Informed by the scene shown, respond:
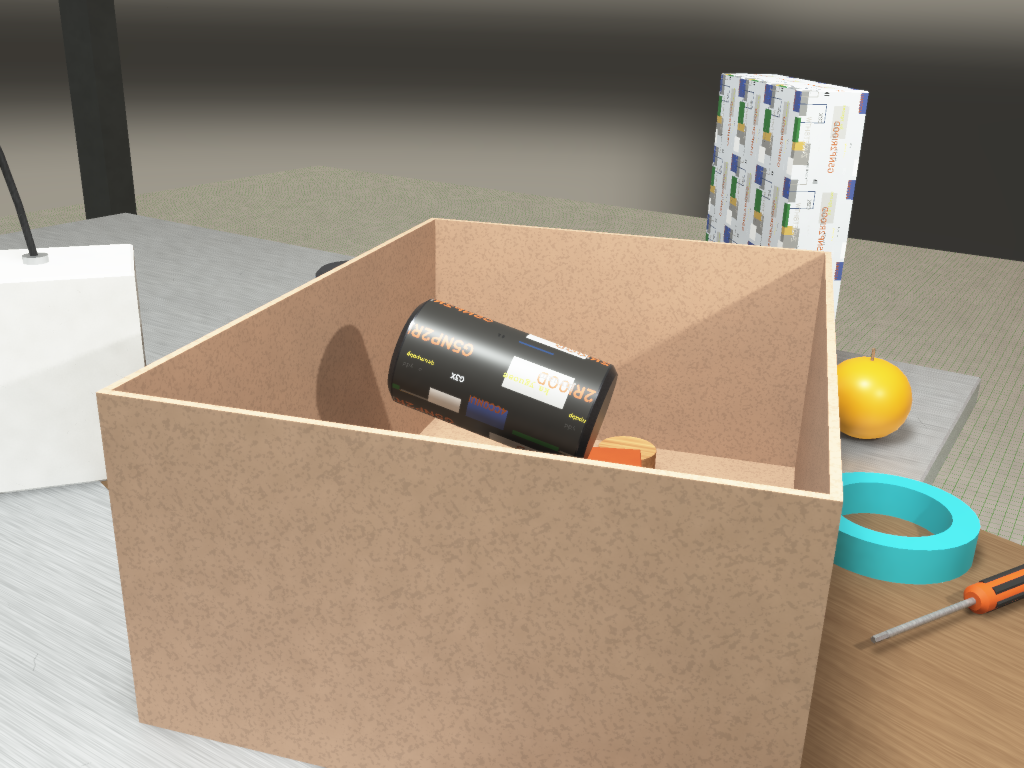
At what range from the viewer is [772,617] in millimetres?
362

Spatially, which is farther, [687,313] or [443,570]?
[687,313]

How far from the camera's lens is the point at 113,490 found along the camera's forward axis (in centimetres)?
43.1

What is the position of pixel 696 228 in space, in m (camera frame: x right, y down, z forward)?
(0.953, -0.803, 5.127)

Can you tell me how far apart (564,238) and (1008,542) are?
0.373 metres

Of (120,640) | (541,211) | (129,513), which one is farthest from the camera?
(541,211)

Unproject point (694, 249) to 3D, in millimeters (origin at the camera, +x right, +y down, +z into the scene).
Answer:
(133, -98, 722)

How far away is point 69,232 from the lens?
145.6 centimetres

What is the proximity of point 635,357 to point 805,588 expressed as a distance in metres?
0.419

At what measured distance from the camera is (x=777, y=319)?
2.370 ft

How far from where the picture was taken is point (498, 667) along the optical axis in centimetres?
40.5

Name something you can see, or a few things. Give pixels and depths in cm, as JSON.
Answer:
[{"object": "screwdriver", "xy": [974, 599], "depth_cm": 57.6}]

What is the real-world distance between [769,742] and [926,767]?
0.131 meters

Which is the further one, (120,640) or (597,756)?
(120,640)

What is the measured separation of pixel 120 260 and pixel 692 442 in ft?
1.454

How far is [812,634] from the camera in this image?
1.181 feet

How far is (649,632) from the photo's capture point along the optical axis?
1.244ft

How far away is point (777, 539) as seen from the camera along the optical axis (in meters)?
0.351
